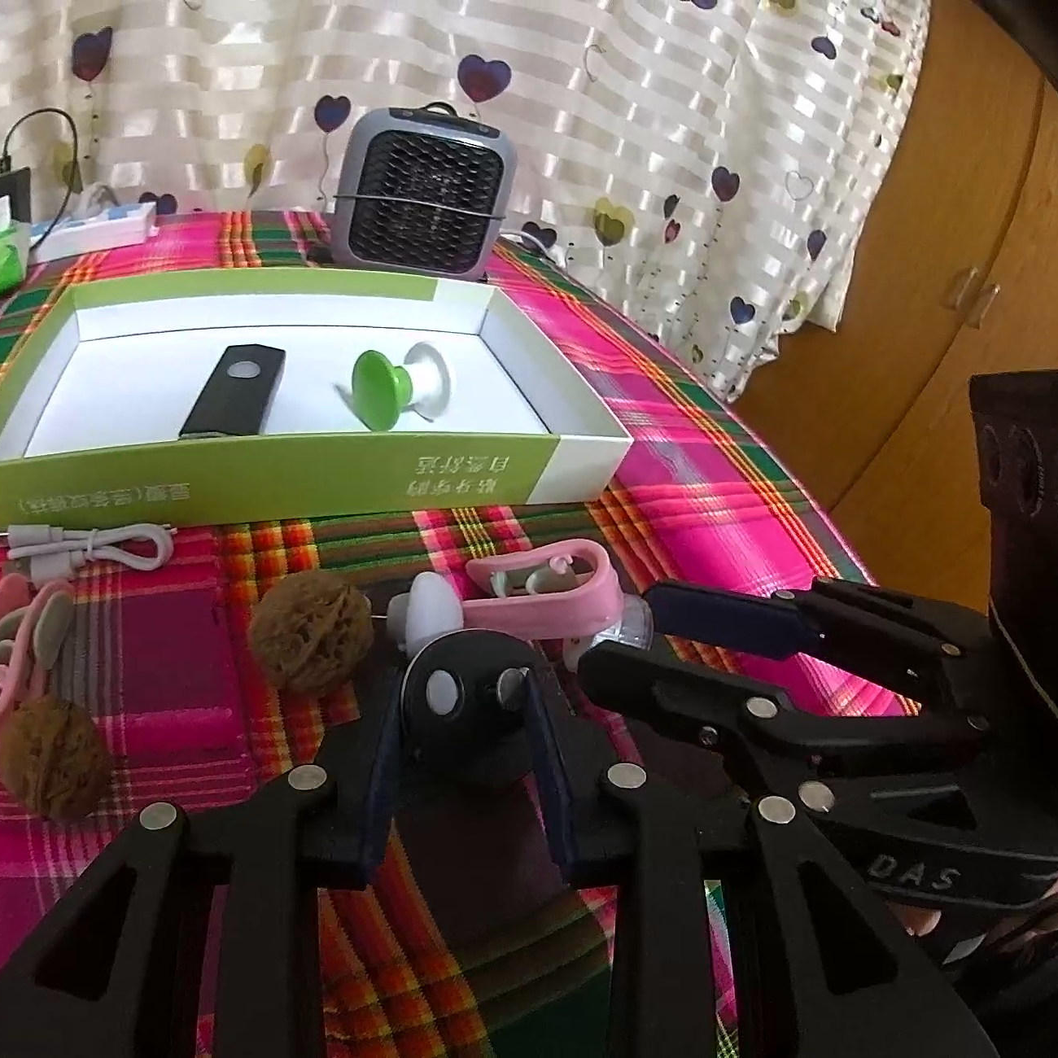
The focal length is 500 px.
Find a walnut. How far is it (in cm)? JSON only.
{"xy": [312, 636], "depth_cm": 10.8}
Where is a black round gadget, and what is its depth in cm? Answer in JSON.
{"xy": [465, 701], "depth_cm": 11.2}
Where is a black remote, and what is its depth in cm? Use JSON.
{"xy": [237, 390], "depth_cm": 15.9}
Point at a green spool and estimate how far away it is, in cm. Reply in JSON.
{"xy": [391, 386], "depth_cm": 17.9}
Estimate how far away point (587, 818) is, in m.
0.070
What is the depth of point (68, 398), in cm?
16.2
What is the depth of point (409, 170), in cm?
25.7
